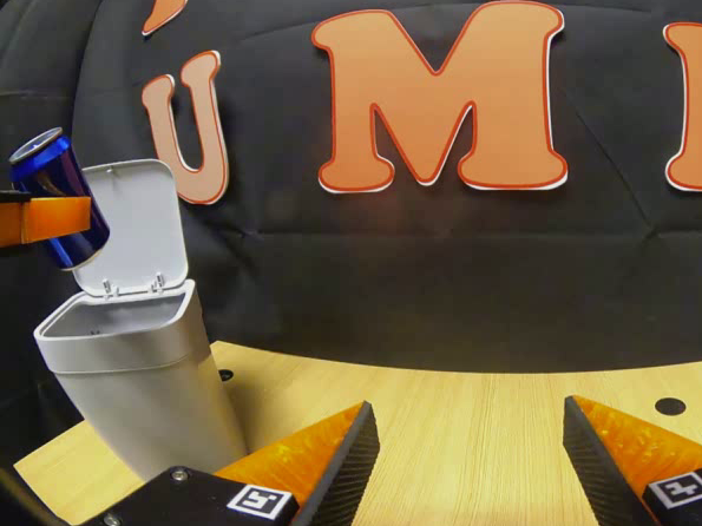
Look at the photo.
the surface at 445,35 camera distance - 0.409 m
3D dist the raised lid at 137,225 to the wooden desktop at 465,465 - 0.583 m
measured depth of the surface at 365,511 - 0.371 m
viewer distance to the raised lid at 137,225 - 0.494 m
